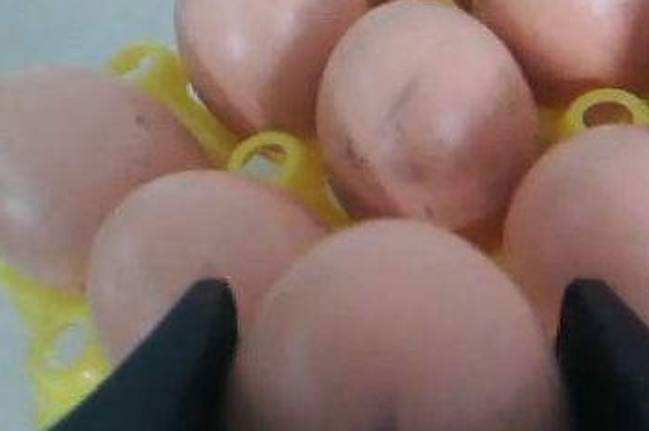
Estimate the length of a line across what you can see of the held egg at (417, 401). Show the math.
Real size ≈ 3.5 cm
Opposite edges: (227, 401), (563, 401)
Size in pixels = 563 - 227 = 336 px
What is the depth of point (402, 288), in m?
0.092
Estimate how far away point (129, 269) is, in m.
0.134
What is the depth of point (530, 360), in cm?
9.3
